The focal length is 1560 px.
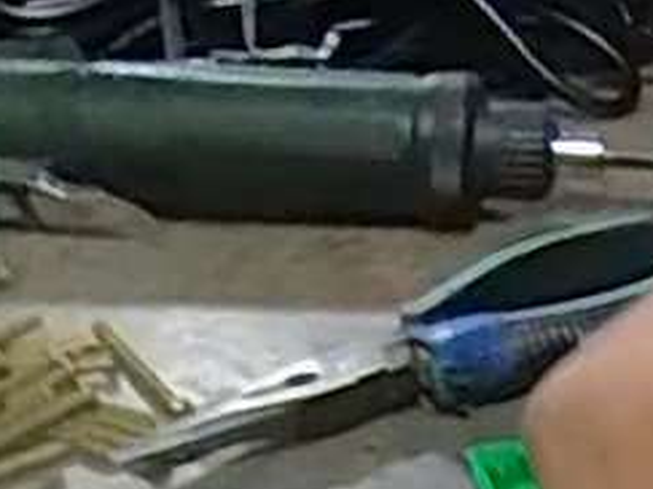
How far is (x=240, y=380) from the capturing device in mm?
383

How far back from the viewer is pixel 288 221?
1.516 feet

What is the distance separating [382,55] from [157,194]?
12.8 centimetres

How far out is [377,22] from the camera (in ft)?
1.831

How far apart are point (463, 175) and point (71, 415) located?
0.132m

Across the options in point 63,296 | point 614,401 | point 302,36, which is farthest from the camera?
point 302,36

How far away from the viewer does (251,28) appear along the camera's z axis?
562 mm

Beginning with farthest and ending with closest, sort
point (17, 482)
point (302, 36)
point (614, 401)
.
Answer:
point (302, 36)
point (17, 482)
point (614, 401)

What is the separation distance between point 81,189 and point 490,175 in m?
0.116

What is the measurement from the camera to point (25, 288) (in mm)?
437

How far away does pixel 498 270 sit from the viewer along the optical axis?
0.387 metres

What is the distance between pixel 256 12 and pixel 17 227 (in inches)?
5.23

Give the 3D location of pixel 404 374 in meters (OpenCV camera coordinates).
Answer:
(0.018, 0.030, 0.355)

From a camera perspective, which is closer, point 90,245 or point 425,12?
point 90,245

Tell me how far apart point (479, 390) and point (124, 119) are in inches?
6.23

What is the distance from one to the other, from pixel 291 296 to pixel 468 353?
0.085 m

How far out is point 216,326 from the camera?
407mm

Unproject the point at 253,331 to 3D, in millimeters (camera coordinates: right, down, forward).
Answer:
(-18, 22, 402)

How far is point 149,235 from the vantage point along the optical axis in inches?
18.14

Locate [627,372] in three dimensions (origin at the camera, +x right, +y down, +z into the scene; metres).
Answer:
(0.036, 0.015, 0.183)

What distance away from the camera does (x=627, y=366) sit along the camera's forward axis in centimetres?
18.3

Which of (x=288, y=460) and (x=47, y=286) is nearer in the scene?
(x=288, y=460)
